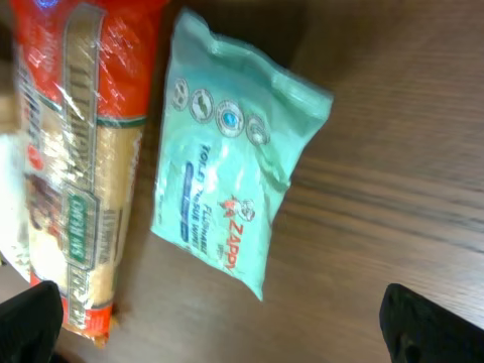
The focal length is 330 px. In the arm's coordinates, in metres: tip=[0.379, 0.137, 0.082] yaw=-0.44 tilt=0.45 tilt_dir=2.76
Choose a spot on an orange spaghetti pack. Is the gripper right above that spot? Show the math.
Orange spaghetti pack: at (85, 46)
Where the gripper would land: (298, 178)
Offset right in the picture ≈ -0.094 m
Offset up in the picture ≈ 0.063 m
Picture right, in the arm's axes = (cos(yaw), sin(yaw)) = (cos(-0.44), sin(-0.44)) = (0.905, -0.426)
Picture up, in the arm's axes = (-sin(yaw), cos(yaw)) = (0.426, 0.905)
Move = offset right × picture right + offset up × picture up = -0.094 × (0.905, -0.426) + 0.063 × (0.426, 0.905) = (-0.058, 0.097) m
Target = tip + move = (0.379, 0.137) + (-0.058, 0.097) = (0.321, 0.234) m
Length of the move = √((-0.058)² + 0.097²) = 0.113 m
Lined up (within 0.02 m)? 0.113 ≥ 0.02, so no
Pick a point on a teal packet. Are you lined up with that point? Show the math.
Teal packet: at (246, 114)
Where the gripper would land: (298, 178)
Offset right in the picture ≈ -0.016 m
Offset up in the picture ≈ 0.039 m
Picture right, in the arm's axes = (cos(yaw), sin(yaw)) = (cos(-0.44), sin(-0.44)) = (0.905, -0.426)
Picture up, in the arm's axes = (-sin(yaw), cos(yaw)) = (0.426, 0.905)
Move = offset right × picture right + offset up × picture up = -0.016 × (0.905, -0.426) + 0.039 × (0.426, 0.905) = (0.002, 0.042) m
Target = tip + move = (0.379, 0.137) + (0.002, 0.042) = (0.381, 0.179) m
Length of the move = √(0.002² + 0.042²) = 0.042 m
Lined up (within 0.02 m)? 0.042 ≥ 0.02, so no
